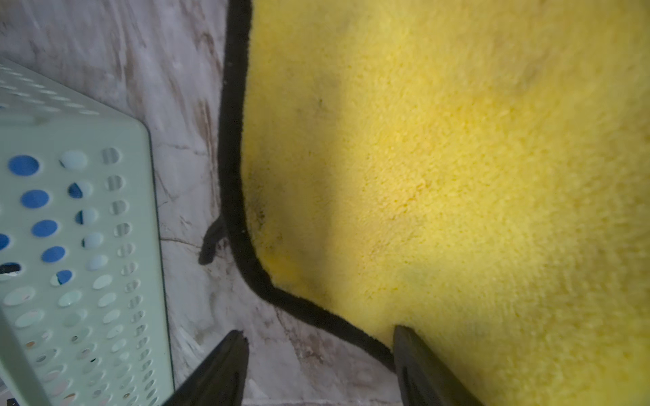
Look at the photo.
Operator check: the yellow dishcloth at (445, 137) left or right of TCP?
right
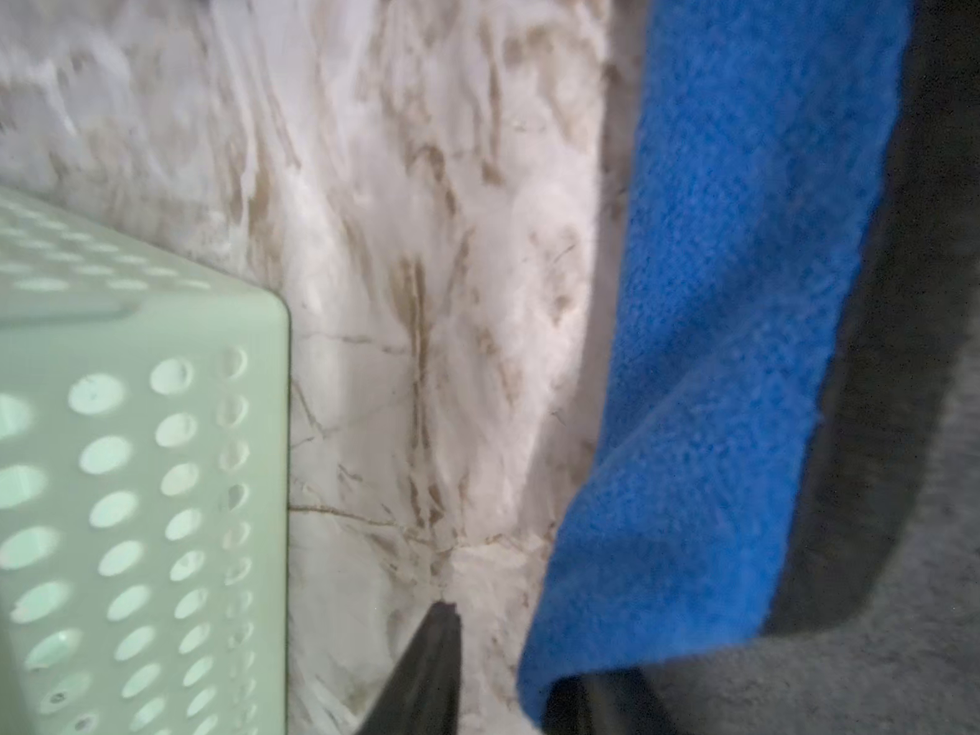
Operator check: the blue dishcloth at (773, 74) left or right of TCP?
right
